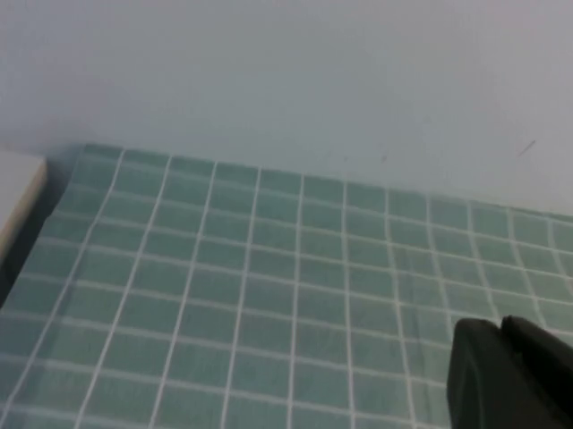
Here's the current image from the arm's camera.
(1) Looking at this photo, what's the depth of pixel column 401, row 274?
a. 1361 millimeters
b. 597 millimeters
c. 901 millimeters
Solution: b
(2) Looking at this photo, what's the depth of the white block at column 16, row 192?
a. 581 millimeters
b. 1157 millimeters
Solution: a
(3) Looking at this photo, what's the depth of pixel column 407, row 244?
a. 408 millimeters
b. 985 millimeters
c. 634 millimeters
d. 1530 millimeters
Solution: c
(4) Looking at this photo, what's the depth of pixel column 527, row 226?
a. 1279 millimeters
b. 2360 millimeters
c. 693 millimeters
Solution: c
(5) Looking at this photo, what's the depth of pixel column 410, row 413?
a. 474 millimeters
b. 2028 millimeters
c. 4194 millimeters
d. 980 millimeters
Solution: a
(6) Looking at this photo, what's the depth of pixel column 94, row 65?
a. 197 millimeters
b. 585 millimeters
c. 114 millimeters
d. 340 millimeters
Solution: b
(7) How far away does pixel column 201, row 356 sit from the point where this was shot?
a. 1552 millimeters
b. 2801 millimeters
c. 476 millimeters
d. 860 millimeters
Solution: c
